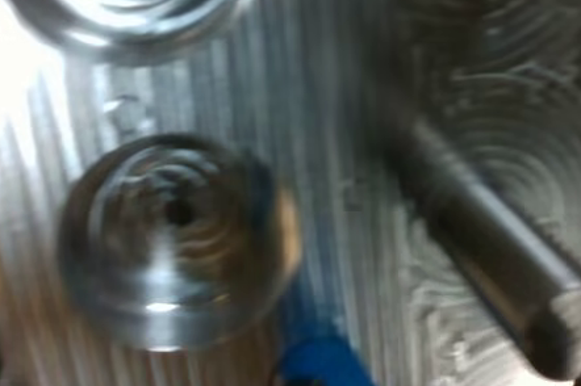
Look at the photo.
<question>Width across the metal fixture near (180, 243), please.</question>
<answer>41 mm.</answer>
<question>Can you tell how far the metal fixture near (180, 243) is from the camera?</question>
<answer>148 mm.</answer>
